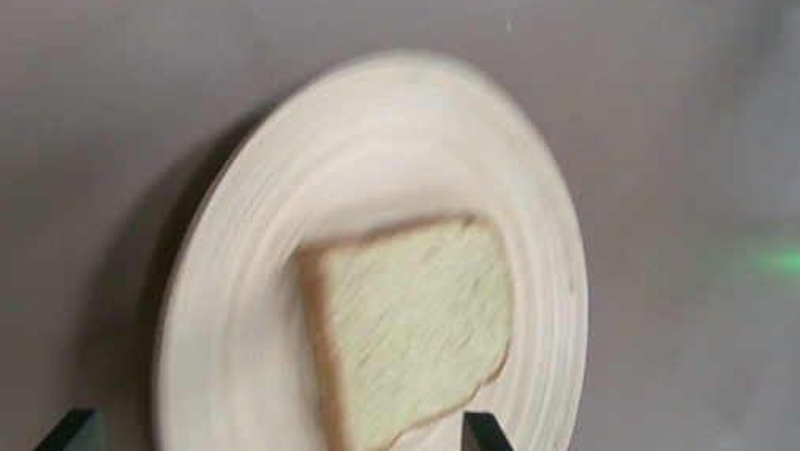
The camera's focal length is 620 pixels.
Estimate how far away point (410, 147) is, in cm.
34.7
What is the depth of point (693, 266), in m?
0.629
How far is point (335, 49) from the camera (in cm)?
34.3
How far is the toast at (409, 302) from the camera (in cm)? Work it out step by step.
Physical size ≈ 11.0 cm
Opposite edges: (397, 229), (429, 421)
Size in pixels = √((429 - 397)² + (421 - 229)²) = 195 px
Distance from the camera = focal length · physical size / size in pixels = 620 · 11.0 / 195 = 35.0 cm
